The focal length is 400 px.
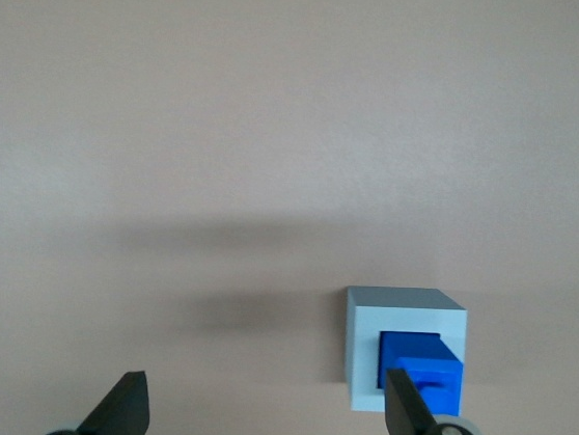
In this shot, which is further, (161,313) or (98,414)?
(161,313)

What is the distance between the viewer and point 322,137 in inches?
15.68

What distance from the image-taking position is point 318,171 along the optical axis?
40.0 centimetres

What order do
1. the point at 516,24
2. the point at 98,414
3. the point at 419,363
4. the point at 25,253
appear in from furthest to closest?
the point at 25,253 > the point at 516,24 > the point at 419,363 > the point at 98,414

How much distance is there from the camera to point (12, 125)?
0.416 m

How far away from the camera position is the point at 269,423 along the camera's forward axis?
1.369 feet

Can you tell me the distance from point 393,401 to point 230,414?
34.8 cm

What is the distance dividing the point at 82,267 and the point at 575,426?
0.538 m

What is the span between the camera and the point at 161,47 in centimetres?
40.2

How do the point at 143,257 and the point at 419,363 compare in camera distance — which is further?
the point at 143,257

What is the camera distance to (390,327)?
32.8 centimetres

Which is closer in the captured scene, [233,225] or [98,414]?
[98,414]

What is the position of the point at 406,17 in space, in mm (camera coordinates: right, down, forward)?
(113, -194, 387)

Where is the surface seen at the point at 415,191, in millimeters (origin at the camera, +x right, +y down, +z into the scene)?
(125, -26, 396)

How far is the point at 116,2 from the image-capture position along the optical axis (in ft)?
1.321

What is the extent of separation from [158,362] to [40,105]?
0.293 m

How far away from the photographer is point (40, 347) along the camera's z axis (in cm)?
42.7

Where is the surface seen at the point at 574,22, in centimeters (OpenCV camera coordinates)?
(27.1, -18.6, 37.9)

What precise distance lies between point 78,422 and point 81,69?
375 mm

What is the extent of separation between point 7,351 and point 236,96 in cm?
36.8

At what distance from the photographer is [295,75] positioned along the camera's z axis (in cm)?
39.6

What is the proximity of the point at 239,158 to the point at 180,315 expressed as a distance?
0.571ft

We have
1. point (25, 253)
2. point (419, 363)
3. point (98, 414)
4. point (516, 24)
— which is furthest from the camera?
point (25, 253)
